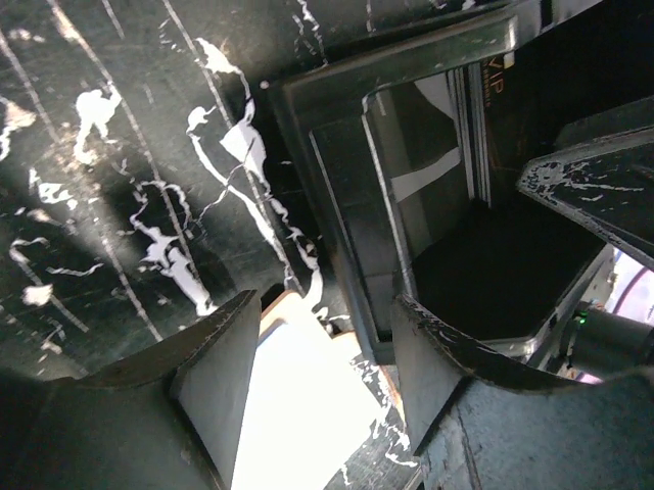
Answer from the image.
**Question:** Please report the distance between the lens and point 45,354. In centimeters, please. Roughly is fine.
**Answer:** The depth is 12 cm.

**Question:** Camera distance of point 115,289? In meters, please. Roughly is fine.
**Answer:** Point 115,289 sits about 0.13 m away.

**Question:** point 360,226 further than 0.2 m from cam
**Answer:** no

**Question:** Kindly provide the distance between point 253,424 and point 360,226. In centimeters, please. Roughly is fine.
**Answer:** Approximately 10 cm.

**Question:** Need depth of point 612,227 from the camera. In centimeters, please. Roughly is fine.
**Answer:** Around 14 cm.

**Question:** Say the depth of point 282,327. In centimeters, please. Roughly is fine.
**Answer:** 17 cm or so.

